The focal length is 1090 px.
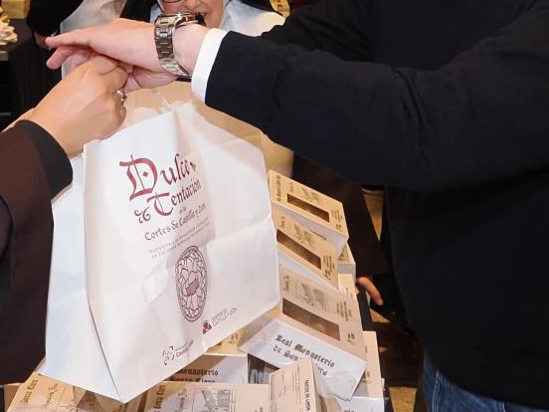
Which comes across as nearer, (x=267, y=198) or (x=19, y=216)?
(x=19, y=216)

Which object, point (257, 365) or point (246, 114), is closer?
point (246, 114)

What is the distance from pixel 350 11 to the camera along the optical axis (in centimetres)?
207

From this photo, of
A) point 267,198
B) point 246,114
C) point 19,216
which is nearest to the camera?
point 19,216

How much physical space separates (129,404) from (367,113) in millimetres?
569

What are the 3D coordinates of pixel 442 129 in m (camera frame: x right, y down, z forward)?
(0.20, -0.09, 1.39)

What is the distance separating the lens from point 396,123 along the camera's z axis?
139 cm

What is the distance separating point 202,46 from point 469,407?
2.59 ft

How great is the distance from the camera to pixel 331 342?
181cm

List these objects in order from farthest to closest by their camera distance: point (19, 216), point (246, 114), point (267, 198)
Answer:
point (267, 198), point (246, 114), point (19, 216)

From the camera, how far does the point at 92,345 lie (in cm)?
135

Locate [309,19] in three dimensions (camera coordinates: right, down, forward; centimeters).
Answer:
(7, -36, 214)

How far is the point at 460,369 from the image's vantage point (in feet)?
5.92

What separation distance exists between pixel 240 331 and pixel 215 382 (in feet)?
0.44

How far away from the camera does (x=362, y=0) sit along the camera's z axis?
6.75 feet

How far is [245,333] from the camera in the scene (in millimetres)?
1825

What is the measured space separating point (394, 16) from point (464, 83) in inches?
21.3

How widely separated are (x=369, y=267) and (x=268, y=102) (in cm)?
209

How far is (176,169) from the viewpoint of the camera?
1464mm

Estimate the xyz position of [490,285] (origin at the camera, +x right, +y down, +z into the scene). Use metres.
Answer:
(0.32, 0.12, 1.73)

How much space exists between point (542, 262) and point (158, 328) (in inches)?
23.9

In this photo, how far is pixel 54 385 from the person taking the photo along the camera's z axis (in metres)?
1.65
